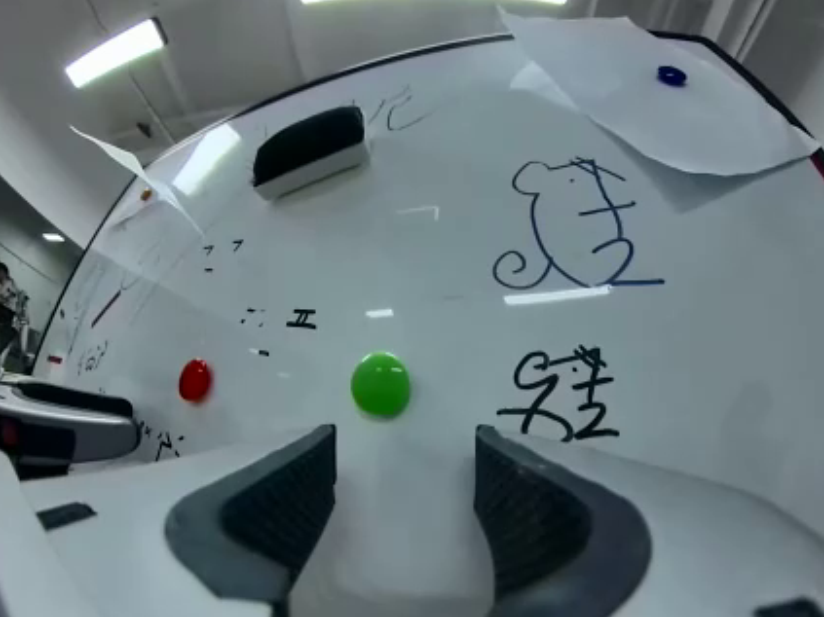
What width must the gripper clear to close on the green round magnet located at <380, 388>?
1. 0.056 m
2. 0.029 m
2. 0.029 m
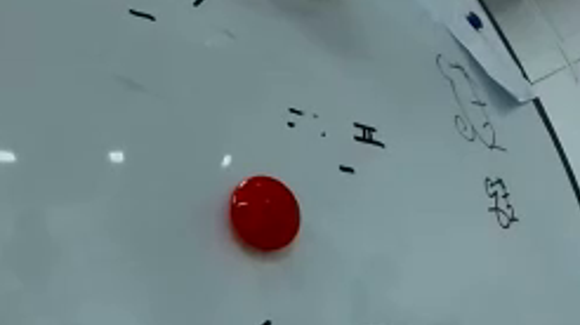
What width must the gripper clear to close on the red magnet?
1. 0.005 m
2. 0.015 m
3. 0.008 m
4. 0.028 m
4. 0.028 m
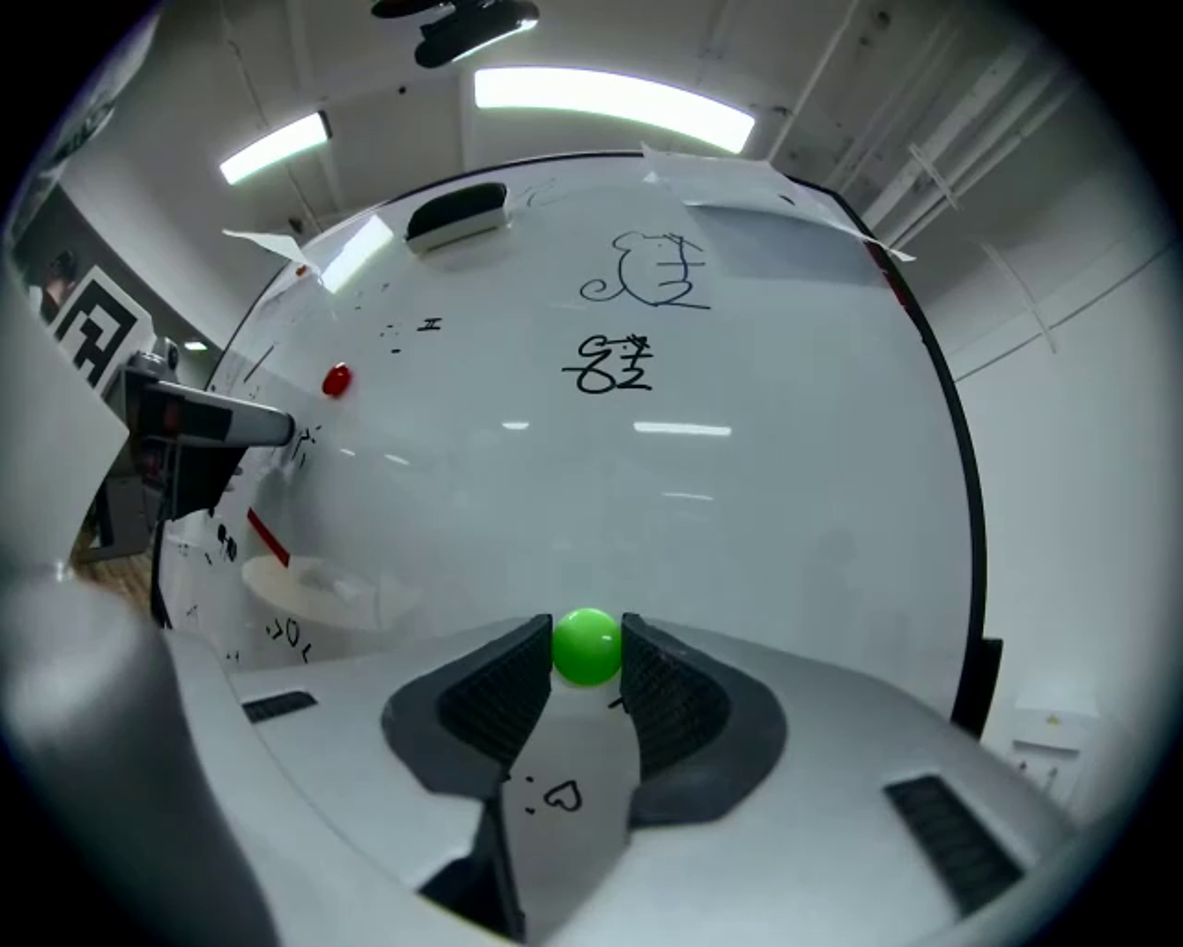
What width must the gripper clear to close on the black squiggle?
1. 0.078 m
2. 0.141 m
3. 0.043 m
3. 0.043 m
